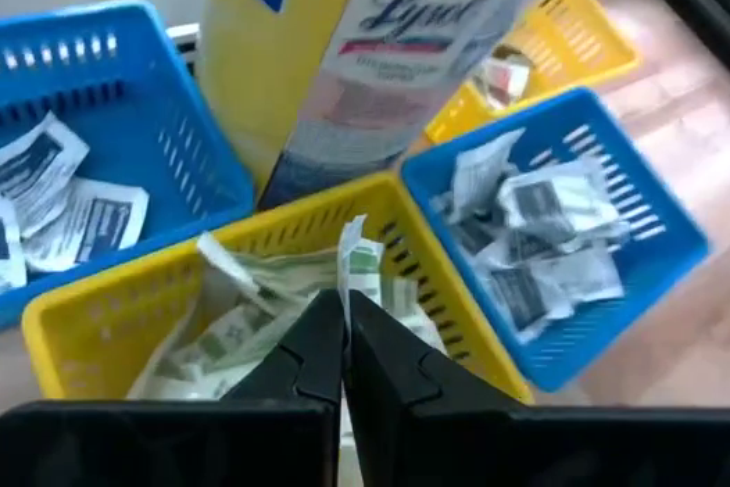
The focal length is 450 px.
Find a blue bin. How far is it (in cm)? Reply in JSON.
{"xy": [572, 131], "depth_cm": 27.1}
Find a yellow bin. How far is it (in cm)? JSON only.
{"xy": [579, 50], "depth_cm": 31.6}
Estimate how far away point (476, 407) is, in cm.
5.7
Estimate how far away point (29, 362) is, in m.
0.183
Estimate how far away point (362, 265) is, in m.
0.121
